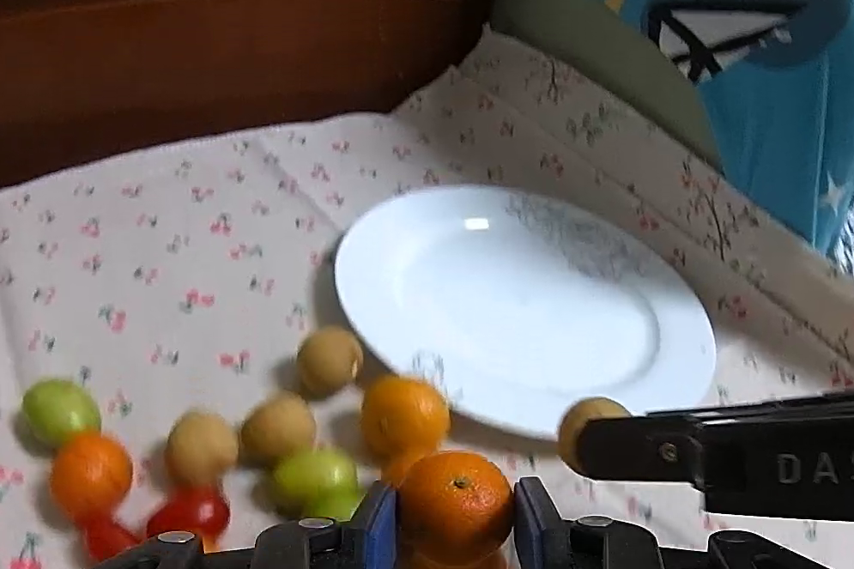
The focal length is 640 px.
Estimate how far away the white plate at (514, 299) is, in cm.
33.7
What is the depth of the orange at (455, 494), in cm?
14.6
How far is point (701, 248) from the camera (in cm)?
37.0
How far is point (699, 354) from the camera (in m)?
0.33
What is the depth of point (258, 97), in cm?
43.8
